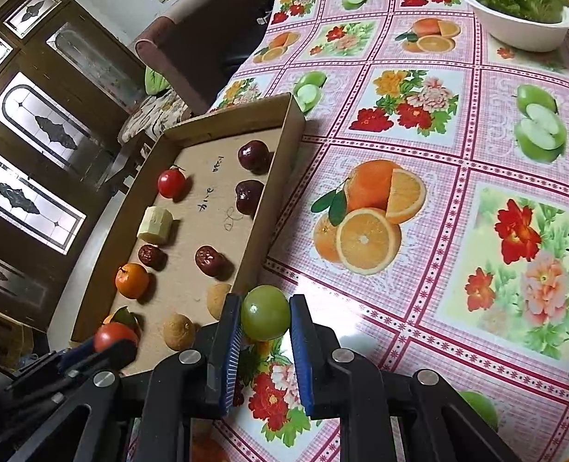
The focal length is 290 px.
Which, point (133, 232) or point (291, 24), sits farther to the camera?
point (291, 24)

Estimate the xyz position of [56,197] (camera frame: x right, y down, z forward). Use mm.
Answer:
(-2321, -343, 2221)

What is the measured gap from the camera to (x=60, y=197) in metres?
2.257

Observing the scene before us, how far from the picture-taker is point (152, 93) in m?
2.163

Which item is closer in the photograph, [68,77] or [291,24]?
[291,24]

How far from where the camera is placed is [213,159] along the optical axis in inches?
12.32

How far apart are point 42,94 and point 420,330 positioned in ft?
10.657

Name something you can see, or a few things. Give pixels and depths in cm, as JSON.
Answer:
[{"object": "pink tablecloth", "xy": [459, 170], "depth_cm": 17.0}]

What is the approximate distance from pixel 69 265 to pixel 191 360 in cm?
332.5

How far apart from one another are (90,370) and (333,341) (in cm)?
15.0

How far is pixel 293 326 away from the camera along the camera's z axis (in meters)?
0.106

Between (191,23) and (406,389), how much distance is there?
4.831 ft

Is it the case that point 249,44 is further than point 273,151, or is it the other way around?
point 249,44

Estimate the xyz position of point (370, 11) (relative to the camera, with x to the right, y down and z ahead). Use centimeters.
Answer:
(13.0, -31.2, 30.5)

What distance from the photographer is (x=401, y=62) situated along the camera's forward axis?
9.57 inches

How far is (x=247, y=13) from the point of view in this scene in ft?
3.978

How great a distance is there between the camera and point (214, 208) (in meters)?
0.268

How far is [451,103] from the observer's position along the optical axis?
194mm
